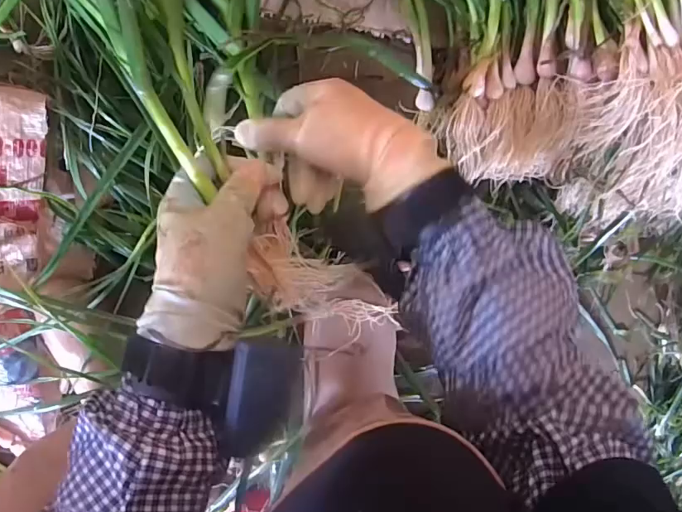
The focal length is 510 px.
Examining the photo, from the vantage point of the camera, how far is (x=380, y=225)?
0.328m

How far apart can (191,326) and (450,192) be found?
0.561ft

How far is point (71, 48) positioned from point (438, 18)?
13.11 inches

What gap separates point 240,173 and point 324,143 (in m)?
0.057

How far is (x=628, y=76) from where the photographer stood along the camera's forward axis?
1.014 feet

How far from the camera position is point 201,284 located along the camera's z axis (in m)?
0.270

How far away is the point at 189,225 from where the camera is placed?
277 mm

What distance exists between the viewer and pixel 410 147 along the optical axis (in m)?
0.304

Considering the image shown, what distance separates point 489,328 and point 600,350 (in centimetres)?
40.8

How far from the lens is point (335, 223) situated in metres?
0.340

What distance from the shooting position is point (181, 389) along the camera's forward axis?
265 millimetres

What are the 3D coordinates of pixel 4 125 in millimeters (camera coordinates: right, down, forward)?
(-281, -112, 352)

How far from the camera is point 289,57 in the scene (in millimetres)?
432

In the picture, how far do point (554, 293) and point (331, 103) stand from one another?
0.186m

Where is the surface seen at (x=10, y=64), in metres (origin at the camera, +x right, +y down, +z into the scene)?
(-0.306, -0.183, 0.381)

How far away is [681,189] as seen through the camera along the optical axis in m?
0.377

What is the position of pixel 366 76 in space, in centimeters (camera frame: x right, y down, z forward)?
(2.6, -16.3, 44.7)
